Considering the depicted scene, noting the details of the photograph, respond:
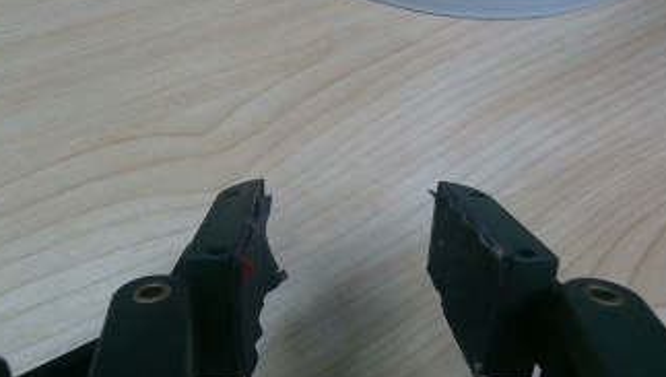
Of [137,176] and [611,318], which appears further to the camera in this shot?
[137,176]

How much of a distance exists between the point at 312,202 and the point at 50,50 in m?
0.14

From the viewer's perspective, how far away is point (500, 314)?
0.252 feet

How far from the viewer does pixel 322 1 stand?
207 millimetres

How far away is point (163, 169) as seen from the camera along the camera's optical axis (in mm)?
152

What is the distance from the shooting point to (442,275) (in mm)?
101

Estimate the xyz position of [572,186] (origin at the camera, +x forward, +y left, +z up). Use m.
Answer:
(0.154, -0.080, 0.001)

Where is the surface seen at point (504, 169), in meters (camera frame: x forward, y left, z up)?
(0.157, -0.058, 0.006)

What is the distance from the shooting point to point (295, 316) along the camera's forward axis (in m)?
0.13

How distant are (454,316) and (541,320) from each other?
0.066 ft

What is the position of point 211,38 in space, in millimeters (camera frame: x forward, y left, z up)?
(191, 52, 64)

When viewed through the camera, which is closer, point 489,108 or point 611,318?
point 611,318

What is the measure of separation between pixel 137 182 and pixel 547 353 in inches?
5.09

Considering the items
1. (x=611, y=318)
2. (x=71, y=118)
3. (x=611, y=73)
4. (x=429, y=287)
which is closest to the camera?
(x=611, y=318)

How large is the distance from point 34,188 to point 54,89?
0.156 ft

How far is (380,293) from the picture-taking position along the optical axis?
0.13 meters

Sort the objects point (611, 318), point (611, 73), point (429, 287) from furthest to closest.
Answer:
point (611, 73) > point (429, 287) > point (611, 318)

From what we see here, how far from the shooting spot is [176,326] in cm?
6.1

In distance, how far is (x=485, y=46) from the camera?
0.19 m

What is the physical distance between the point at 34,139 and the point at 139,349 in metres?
0.14

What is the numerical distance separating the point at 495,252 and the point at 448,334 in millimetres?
56

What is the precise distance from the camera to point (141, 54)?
7.25 inches

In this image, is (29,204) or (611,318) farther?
(29,204)
